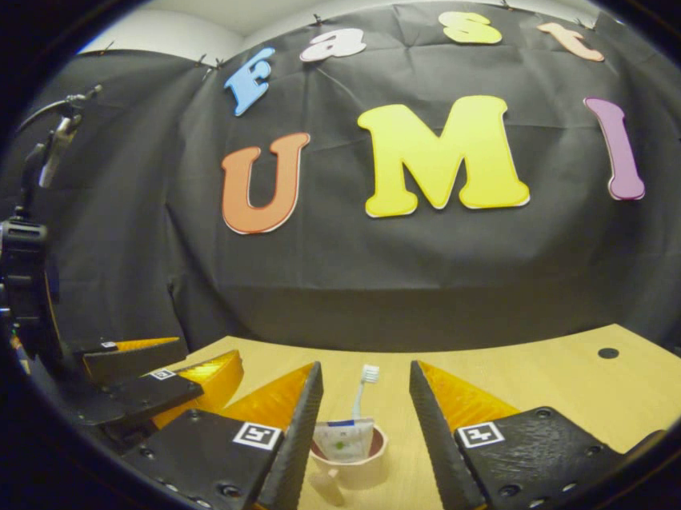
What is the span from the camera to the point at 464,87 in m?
0.458

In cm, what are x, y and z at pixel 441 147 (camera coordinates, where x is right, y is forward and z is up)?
(22.1, 49.8, 27.8)

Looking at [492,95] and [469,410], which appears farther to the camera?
[492,95]

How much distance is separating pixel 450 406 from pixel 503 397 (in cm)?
36.8

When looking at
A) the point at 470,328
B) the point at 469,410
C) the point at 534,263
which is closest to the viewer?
the point at 469,410

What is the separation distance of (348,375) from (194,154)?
939 mm

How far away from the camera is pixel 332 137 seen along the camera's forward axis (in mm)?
619

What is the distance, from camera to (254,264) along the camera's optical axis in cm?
68.0

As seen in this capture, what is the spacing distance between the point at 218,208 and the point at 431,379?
0.819 metres

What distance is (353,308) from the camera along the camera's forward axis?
0.575 m

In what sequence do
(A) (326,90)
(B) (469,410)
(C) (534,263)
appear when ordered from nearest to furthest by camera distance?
(B) (469,410)
(C) (534,263)
(A) (326,90)

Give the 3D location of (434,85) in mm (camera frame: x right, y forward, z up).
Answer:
(226, 492, 505)

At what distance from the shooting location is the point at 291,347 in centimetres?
64.4

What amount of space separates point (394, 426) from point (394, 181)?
54.6 cm

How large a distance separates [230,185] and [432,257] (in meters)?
0.644

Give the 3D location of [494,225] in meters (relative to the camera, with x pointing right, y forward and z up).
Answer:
(0.316, 0.456, 0.069)

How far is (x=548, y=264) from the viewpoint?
0.405m

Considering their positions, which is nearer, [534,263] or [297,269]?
[534,263]

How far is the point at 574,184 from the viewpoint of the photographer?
350 millimetres

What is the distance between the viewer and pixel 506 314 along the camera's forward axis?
45.9 cm

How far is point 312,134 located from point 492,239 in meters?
0.558

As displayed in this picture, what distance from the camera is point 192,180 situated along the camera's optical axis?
29.97 inches

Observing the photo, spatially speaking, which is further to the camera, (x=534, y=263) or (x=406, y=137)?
(x=406, y=137)
